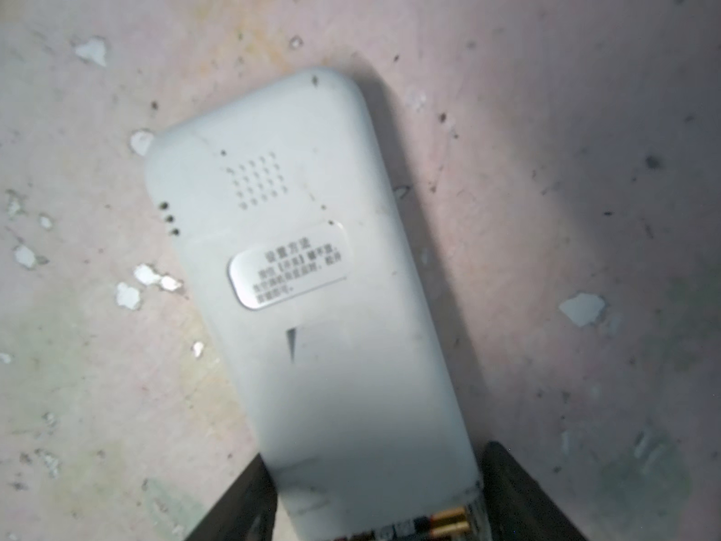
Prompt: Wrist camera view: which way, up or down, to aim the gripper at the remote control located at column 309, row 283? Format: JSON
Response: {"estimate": "up"}

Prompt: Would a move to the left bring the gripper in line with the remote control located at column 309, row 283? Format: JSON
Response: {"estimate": true}

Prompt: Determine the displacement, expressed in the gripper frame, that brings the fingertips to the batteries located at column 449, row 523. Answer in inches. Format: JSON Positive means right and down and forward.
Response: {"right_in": 0.8, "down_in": 0.0, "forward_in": -0.6}

